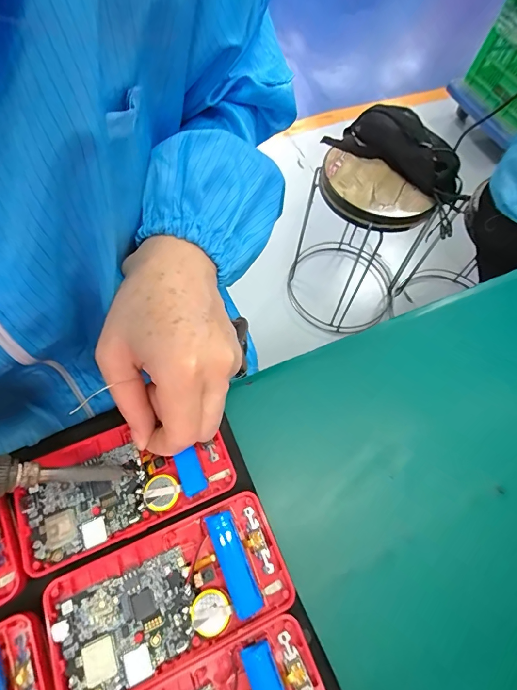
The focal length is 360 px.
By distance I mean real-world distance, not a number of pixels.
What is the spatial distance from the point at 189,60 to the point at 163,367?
0.585ft

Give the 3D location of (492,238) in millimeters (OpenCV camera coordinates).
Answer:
(455, -206, 701)

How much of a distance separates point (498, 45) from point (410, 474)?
1652 mm

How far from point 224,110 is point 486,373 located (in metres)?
0.58

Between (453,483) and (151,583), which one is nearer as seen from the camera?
(151,583)

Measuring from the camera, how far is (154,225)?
21.6 cm

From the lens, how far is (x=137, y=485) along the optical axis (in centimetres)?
21.5

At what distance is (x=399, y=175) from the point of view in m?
0.84

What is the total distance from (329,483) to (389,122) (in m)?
0.81

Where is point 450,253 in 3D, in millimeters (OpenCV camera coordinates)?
(628, -299, 1181)

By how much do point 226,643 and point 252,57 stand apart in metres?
0.40

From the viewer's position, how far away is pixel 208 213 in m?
0.22

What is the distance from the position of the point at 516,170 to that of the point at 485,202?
0.258 feet

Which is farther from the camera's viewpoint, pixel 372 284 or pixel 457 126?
pixel 457 126

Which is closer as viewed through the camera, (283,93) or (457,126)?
(283,93)

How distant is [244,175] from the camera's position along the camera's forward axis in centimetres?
23.0

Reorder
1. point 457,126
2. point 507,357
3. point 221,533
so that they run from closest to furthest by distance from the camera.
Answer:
point 221,533
point 507,357
point 457,126

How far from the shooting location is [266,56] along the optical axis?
0.31 m

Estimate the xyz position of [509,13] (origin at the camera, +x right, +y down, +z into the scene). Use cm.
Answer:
(88.4, -116.6, 127.1)

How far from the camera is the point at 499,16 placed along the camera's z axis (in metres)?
1.36

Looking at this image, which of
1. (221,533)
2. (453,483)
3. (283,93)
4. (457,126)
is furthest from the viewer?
(457,126)

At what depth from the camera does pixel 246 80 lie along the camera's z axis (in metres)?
0.26

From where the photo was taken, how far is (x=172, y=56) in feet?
0.63
